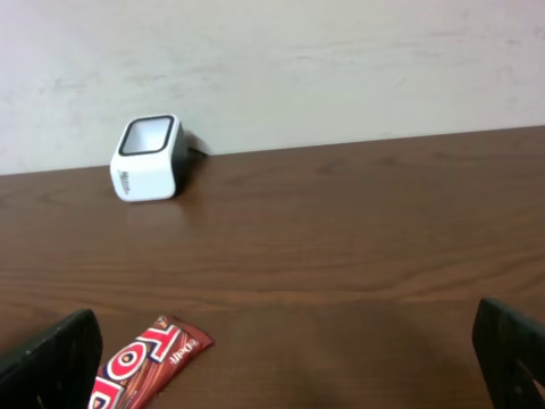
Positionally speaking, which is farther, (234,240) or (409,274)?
(234,240)

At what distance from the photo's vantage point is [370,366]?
0.260m

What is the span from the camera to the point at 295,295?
32.8cm

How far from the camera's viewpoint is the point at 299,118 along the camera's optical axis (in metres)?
0.564

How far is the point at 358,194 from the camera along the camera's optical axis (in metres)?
0.450

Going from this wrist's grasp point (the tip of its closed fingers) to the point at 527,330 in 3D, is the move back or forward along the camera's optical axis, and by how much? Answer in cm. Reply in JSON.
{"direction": "back", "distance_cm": 2.1}

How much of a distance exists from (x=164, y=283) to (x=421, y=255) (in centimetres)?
25.2

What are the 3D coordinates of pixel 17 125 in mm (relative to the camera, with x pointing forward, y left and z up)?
(622, 427, 132)

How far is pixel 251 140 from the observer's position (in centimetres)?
59.1

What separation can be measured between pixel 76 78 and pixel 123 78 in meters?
0.075

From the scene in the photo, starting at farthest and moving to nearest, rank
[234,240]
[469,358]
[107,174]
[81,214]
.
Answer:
[107,174] > [81,214] > [234,240] > [469,358]

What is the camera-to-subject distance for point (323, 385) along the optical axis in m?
0.254

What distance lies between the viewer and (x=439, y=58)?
19.58 inches

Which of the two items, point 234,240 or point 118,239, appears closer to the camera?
point 234,240

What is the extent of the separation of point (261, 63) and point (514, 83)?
1.173 feet

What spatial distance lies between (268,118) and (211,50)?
12.7cm

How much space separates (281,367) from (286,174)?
298 millimetres

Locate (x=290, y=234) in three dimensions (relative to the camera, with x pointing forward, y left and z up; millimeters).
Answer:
(404, -20, -33)

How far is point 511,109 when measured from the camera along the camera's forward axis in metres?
0.522

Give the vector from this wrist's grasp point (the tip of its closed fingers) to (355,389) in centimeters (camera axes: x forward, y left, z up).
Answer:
(15.4, -5.5, -9.1)

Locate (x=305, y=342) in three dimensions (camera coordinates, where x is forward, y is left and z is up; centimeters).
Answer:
(28.5, -2.6, -10.7)

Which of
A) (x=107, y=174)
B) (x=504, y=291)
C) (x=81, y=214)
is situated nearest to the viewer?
(x=504, y=291)

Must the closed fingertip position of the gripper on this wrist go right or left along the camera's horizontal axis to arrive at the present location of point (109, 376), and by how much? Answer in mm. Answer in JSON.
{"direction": "left", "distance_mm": 114}

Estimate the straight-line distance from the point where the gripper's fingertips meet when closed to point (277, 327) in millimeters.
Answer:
217

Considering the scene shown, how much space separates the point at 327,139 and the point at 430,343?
0.372m

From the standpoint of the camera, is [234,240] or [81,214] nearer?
[234,240]

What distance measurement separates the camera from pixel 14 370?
0.065 meters
